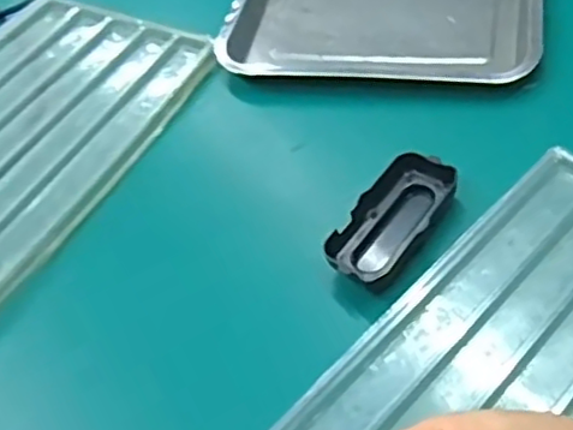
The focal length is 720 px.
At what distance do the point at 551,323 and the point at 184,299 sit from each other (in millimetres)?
309

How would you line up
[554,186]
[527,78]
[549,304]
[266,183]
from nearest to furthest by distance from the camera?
[549,304]
[554,186]
[527,78]
[266,183]

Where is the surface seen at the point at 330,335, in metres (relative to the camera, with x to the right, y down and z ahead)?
(0.042, 0.107, 0.653)

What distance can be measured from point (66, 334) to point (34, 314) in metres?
0.028

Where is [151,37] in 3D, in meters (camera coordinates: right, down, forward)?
(-0.120, -0.164, 0.694)

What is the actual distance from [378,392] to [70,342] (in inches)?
9.93

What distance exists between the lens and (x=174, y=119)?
63.1 centimetres

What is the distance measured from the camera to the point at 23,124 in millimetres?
670

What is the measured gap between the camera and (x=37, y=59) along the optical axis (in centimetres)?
71.6

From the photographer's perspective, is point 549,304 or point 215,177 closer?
point 549,304

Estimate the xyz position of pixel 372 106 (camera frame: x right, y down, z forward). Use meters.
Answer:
(0.075, -0.095, 0.620)

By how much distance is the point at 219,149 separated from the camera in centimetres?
62.7

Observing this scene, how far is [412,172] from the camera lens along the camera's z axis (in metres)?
0.524

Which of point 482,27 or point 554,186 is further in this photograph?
point 482,27

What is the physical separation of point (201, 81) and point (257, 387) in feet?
0.878

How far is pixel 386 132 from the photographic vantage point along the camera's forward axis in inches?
24.45

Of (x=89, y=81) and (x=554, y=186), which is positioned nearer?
(x=554, y=186)

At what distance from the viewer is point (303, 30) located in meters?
0.667

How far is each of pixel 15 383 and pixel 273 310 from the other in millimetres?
197

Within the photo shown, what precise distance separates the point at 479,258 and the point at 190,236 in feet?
0.825

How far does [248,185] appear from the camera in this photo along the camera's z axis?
2.077 feet

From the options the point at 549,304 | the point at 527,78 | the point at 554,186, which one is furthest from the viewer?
the point at 527,78

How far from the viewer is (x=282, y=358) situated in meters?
0.648
